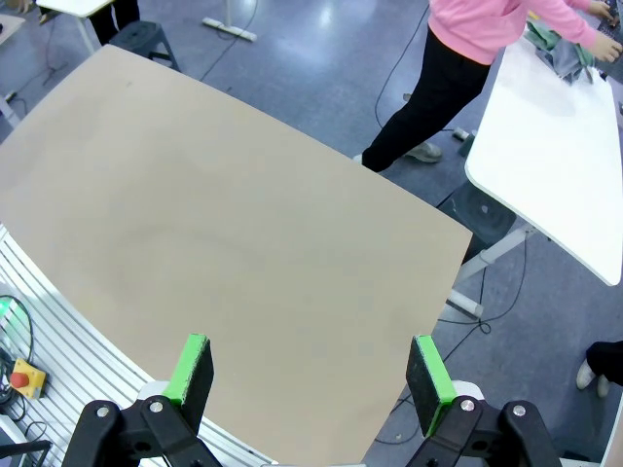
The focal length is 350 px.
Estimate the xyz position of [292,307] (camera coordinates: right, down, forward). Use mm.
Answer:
(-38, 121, 630)

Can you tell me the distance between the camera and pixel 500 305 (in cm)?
160.9

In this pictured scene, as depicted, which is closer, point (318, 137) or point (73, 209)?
point (73, 209)

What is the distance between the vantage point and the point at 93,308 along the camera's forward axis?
1.912 feet

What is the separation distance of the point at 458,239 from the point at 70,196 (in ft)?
2.867

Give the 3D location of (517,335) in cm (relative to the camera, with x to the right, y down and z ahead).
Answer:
(104.4, 48.3, 155.4)

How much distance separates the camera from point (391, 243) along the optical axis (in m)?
0.698

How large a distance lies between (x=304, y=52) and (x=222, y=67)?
1.836 feet

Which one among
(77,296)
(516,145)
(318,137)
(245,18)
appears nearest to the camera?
(77,296)

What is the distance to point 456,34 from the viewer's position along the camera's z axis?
85.8 centimetres

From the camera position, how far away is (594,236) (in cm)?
77.5

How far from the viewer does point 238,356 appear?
0.587 metres

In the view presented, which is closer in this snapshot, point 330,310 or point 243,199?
point 330,310

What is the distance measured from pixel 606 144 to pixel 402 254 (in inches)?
40.14

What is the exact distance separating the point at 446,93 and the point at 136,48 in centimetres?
157.0

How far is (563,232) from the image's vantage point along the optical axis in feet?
2.522

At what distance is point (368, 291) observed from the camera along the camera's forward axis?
0.656 meters

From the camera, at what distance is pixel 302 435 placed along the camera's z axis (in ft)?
1.795

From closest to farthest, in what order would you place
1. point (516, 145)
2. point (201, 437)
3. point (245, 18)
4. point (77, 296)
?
point (77, 296) → point (201, 437) → point (516, 145) → point (245, 18)

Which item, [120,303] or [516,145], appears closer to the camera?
[120,303]

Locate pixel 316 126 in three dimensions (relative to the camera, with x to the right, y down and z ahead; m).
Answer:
(0.018, -0.635, 1.899)

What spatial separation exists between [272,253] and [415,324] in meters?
0.304

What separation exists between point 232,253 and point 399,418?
1196 mm
